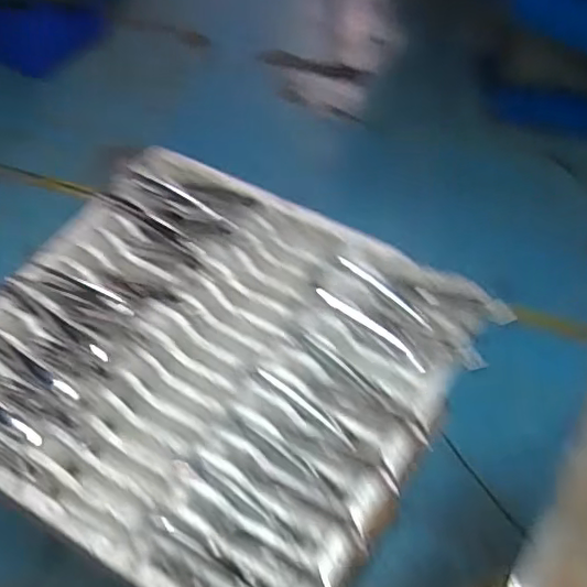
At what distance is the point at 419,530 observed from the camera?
119.7cm

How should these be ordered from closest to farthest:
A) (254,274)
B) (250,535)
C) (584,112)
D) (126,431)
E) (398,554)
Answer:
(250,535) < (126,431) < (254,274) < (398,554) < (584,112)

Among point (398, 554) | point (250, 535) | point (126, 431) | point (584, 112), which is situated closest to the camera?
point (250, 535)

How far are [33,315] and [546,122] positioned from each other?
1.723 meters

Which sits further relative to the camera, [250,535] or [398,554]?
[398,554]

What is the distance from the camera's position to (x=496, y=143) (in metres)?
2.148

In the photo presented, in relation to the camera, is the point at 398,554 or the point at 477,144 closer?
the point at 398,554

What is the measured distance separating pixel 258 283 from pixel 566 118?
1495 millimetres

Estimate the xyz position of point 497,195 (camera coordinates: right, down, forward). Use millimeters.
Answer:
(639, -299, 2177)

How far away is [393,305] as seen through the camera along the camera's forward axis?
2.918 feet

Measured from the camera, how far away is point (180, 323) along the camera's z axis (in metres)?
0.858

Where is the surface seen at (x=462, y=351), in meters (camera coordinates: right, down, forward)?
(0.205, 0.075, 0.822)

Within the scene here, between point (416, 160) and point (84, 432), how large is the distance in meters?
1.715

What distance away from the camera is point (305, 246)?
97.7cm

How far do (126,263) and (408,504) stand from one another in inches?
27.51

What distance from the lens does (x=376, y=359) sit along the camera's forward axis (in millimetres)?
858

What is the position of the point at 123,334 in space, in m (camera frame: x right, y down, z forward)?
(-0.216, 0.054, 0.819)

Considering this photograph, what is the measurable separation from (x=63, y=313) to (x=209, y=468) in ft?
1.005

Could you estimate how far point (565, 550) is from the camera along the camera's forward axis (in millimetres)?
463

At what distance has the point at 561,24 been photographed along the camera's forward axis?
6.785 feet

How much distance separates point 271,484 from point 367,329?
0.247 metres

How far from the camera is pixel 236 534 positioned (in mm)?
694

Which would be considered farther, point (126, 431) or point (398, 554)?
point (398, 554)
